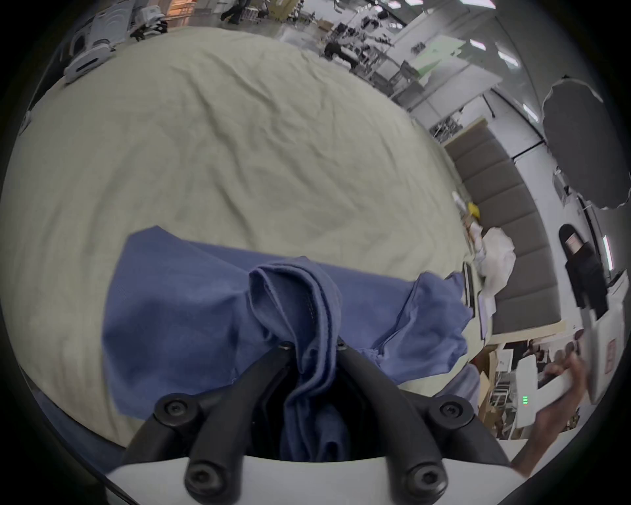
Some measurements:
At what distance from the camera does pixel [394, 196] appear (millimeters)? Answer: 292 mm
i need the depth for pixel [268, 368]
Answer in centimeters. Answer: 7 cm
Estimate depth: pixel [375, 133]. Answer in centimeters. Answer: 35 cm
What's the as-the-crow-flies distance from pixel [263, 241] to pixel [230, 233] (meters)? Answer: 0.03 m
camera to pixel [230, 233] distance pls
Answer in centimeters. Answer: 14 cm
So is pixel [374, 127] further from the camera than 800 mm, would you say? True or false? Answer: false
